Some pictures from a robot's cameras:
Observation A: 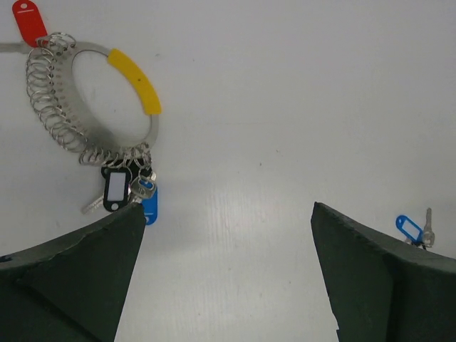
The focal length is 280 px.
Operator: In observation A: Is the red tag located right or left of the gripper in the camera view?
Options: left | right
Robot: left
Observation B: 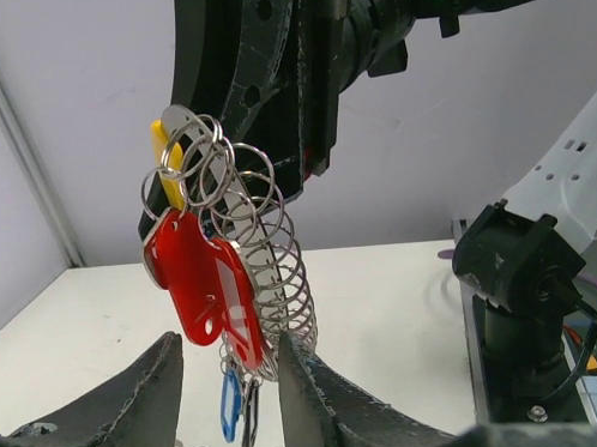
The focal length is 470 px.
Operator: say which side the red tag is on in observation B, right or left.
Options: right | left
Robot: left
